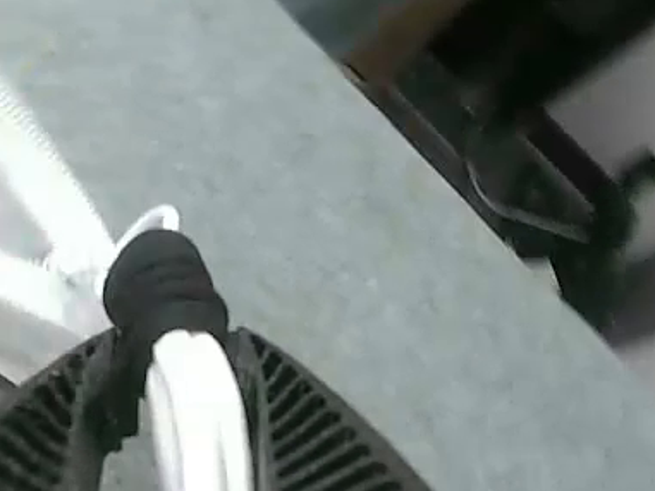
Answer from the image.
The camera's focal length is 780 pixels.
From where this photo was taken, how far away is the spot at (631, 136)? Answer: 192.2 centimetres
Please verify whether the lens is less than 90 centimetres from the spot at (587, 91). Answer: nope
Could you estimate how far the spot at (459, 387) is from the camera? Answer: 48.2 centimetres
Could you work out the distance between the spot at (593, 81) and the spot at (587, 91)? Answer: 5.0 centimetres
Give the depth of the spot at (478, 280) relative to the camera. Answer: 53.1 centimetres
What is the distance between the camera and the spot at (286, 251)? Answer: 45.6 centimetres
